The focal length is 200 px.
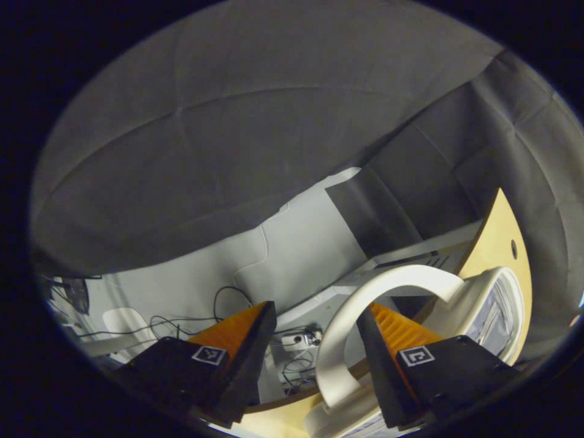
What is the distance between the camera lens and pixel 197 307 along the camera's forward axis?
0.761 meters

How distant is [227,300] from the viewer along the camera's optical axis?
80.2cm

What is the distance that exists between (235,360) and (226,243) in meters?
0.857

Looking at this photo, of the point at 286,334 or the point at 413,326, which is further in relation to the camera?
the point at 286,334

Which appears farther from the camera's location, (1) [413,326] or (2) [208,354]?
(1) [413,326]

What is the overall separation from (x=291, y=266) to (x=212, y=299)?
0.425 m

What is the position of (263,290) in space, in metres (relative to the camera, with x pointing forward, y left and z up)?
(0.842, 0.139, -0.373)

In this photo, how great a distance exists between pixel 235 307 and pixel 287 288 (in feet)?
0.899

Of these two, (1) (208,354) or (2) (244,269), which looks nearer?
(1) (208,354)

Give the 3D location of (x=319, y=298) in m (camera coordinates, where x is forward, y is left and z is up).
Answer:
(0.798, -0.112, -0.407)

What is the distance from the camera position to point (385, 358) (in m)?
0.062

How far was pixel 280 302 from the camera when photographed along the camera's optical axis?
828mm

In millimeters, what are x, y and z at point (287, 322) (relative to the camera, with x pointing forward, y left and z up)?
(750, 35, -514)

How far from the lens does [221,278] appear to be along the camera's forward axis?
0.825m

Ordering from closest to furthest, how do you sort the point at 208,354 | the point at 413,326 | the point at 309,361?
the point at 208,354 → the point at 413,326 → the point at 309,361

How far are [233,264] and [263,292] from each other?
0.198m

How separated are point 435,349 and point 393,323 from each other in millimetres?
48

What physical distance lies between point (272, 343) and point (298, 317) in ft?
0.621

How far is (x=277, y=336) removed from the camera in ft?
2.365

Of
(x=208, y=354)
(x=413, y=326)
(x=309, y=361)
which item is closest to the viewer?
(x=208, y=354)

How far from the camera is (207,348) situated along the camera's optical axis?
6.8 cm

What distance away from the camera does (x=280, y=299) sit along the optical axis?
0.834 metres

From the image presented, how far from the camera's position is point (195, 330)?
71.6 centimetres
